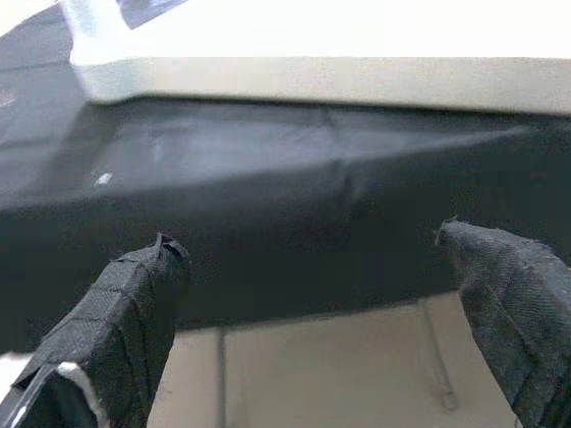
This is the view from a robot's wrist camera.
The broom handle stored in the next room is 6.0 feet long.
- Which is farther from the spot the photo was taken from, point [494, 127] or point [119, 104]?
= point [119, 104]
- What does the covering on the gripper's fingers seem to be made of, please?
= Dark fabric
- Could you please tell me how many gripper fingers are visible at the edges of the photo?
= Two
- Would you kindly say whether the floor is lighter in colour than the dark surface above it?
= Yes, it is.
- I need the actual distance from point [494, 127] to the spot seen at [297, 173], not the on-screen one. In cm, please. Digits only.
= 11.4
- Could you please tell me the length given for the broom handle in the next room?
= 6.0 feet
